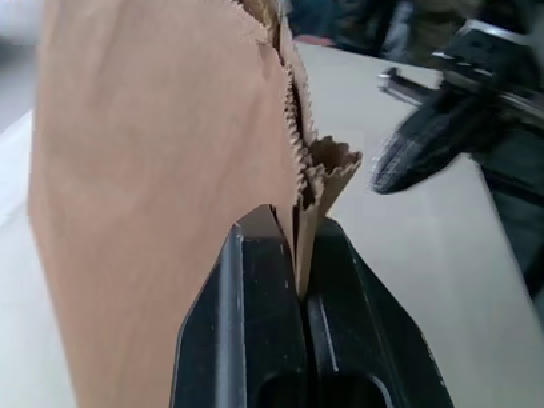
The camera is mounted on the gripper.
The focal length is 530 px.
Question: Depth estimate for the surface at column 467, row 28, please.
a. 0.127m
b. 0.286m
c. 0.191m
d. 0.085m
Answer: b

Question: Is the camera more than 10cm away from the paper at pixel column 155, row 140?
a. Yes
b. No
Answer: a

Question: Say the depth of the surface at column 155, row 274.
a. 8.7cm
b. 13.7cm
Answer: b

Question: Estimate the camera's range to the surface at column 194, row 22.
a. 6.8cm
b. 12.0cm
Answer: b

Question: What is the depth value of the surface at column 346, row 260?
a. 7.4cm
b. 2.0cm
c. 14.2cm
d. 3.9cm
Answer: a

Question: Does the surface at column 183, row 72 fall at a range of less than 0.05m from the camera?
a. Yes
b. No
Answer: b

